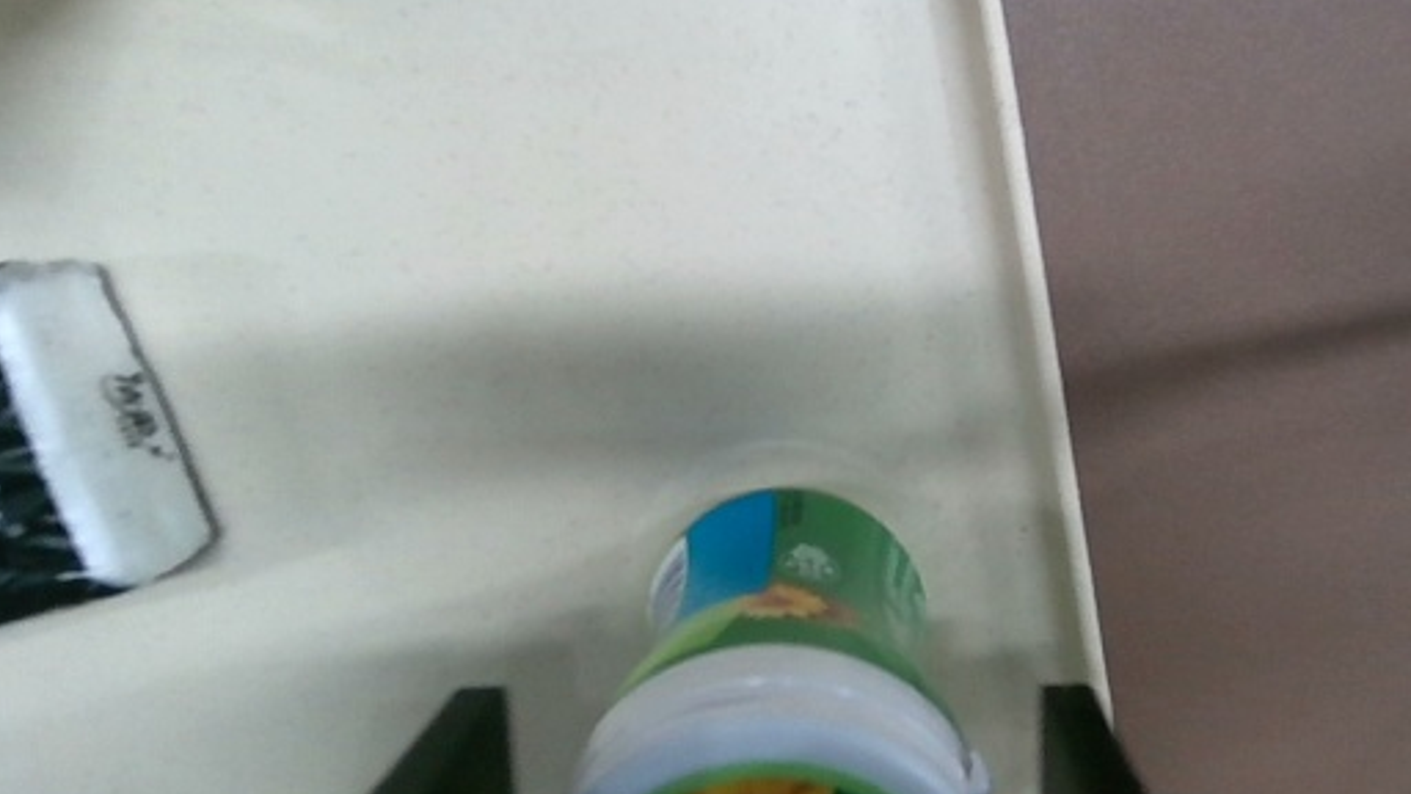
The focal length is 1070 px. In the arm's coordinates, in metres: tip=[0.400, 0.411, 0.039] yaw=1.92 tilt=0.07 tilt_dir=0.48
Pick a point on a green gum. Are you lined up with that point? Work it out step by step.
Green gum: at (778, 787)
Spot straight below the gripper: (783, 711)
Gap right in the image ≈ 0.002 m
Gap up in the image ≈ 0.013 m (measured parallel to the ground, though from here the point appears below the landing spot)
Image right, in the arm's axes = (cos(yaw), sin(yaw)) = (cos(1.92), sin(1.92)) = (-0.342, 0.940)
Image up, in the arm's axes = (-sin(yaw), cos(yaw)) = (-0.940, -0.342)
Move = gap right × image right + gap up × image up = 0.002 × (-0.342, 0.940) + 0.013 × (-0.940, -0.342) = (-0.013, -0.003) m
Target = tip + move = (0.400, 0.411) + (-0.013, -0.003) = (0.387, 0.408) m
Length of the move = √((-0.013)² + (-0.003)²) = 0.013 m
Lined up (within 0.02 m)? 0.013 < 0.02, so yes
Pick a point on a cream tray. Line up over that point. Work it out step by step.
Cream tray: at (508, 100)
Spot straight below the gripper: (783, 711)
Gap right in the image ≈ -0.046 m
Gap up in the image ≈ 0.089 m
Image right, in the arm's axes = (cos(yaw), sin(yaw)) = (cos(1.92), sin(1.92)) = (-0.342, 0.940)
Image up, in the arm's axes = (-sin(yaw), cos(yaw)) = (-0.940, -0.342)
Move = gap right × image right + gap up × image up = -0.046 × (-0.342, 0.940) + 0.089 × (-0.940, -0.342) = (-0.068, -0.074) m
Target = tip + move = (0.400, 0.411) + (-0.068, -0.074) = (0.332, 0.337) m
Length of the move = √((-0.068)² + (-0.074)²) = 0.100 m
Already lined up (within 0.02 m)? 0.100 ≥ 0.02, so no
